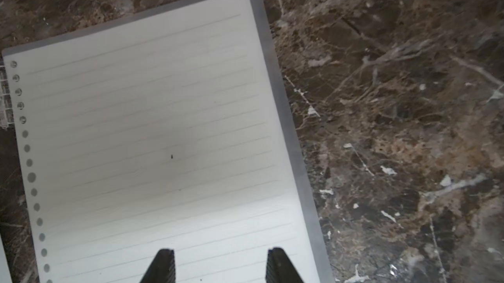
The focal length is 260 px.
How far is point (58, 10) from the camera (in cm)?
19.5
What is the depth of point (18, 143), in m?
0.19
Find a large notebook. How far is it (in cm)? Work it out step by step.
Position in the image: (145, 105)
Edge pixels: (31, 228), (302, 159)
Apparent span = √((302 − 31)² + (228 − 159)²) = 280 px
Real span ≈ 18.9 cm
Depth = focal length × real span ÷ apparent span = 260 × 18.9 ÷ 280 = 17.6 cm
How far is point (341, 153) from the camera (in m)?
0.17
